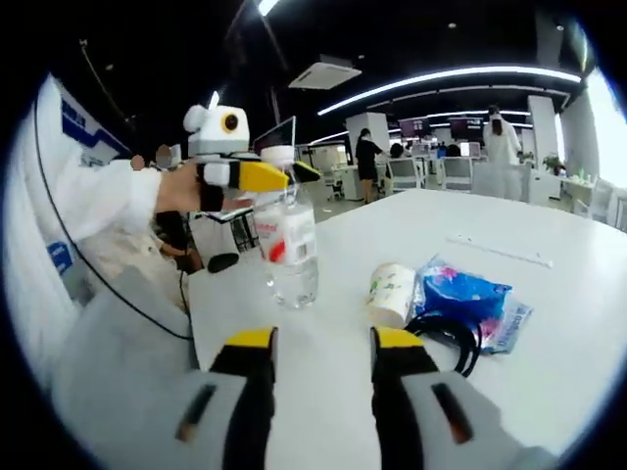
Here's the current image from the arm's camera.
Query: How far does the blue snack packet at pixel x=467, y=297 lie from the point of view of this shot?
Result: 208mm
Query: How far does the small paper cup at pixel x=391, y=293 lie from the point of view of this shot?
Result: 237mm
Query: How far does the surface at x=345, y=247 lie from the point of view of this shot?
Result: 526mm
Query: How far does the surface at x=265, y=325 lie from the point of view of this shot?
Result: 298mm
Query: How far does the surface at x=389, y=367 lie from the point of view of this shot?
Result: 68mm
